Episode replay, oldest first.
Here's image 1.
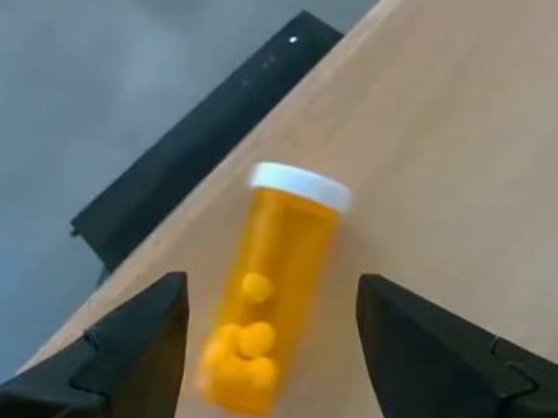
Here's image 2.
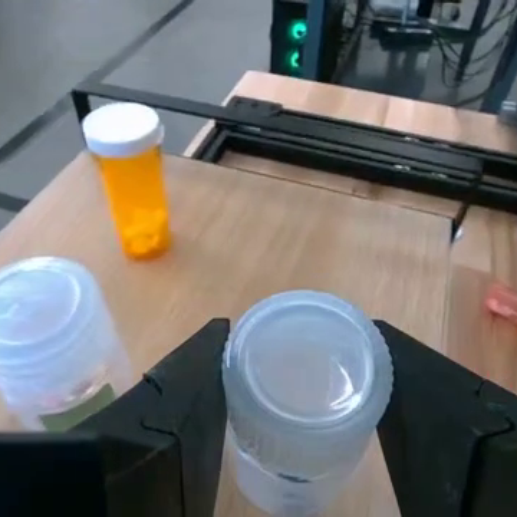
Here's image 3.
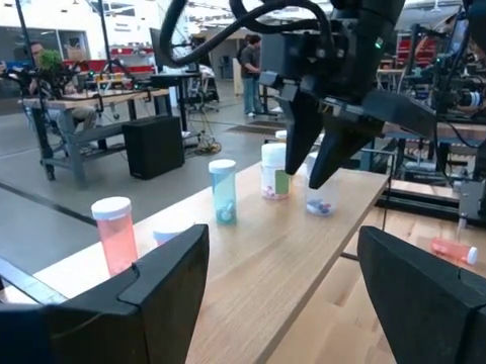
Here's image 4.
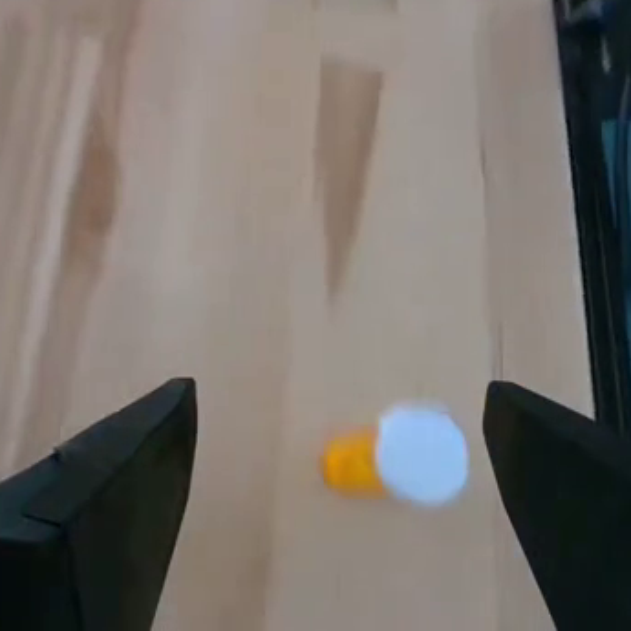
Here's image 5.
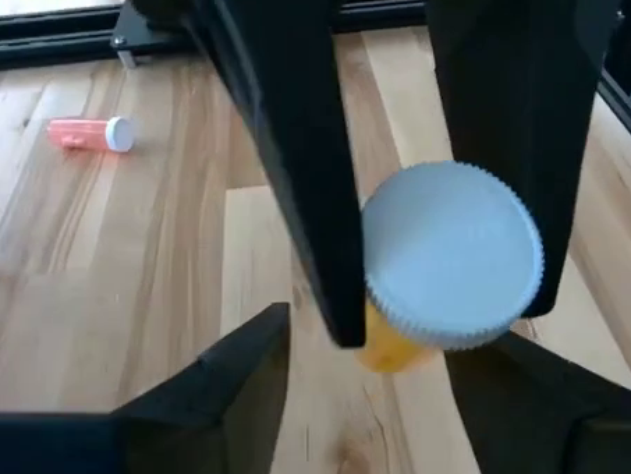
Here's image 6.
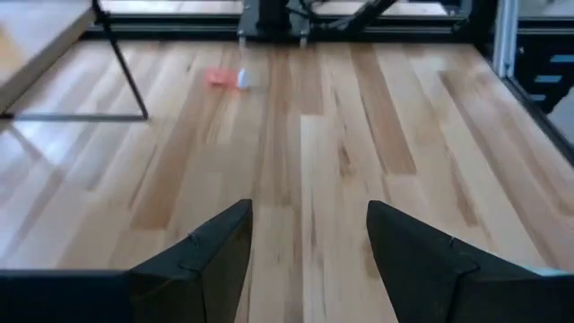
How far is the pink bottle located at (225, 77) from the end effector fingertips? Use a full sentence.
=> The pink bottle located at (225, 77) lies roughly 38.5 cm from the fingertips.
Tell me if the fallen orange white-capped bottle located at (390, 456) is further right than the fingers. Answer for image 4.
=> yes
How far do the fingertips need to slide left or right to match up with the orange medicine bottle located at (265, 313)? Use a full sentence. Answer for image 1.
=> To be in line with the orange medicine bottle located at (265, 313), the fingertips should slide 0.3 cm left.
